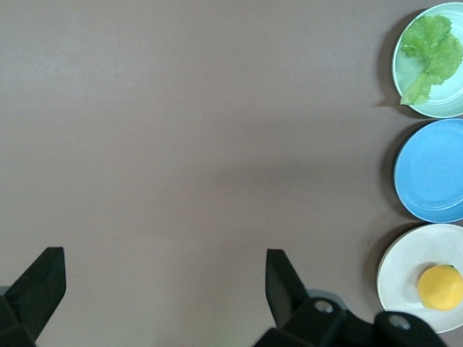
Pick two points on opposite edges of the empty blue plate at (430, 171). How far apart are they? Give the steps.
Physical size ~ 19.0 cm
Opposite edges: (429, 123), (429, 221)
Size in the image = 221 - 123 = 98 px
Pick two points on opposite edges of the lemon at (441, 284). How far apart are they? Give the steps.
Physical size ~ 8.2 cm
Opposite edges: (441, 264), (441, 310)
Size in the image = 310 - 264 = 46 px
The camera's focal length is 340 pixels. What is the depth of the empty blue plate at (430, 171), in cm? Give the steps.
Depth = focal length * physical size / size in the image = 340 * 19.0 / 98 = 65.9 cm
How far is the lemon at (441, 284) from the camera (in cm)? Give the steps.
Depth = focal length * physical size / size in the image = 340 * 8.2 / 46 = 60.6 cm
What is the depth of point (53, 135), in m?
0.620
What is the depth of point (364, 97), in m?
0.626
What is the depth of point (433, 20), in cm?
58.8
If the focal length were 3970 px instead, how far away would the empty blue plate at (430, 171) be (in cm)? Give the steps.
Depth = focal length * physical size / size in the image = 3970 * 19.0 / 98 = 769.7 cm
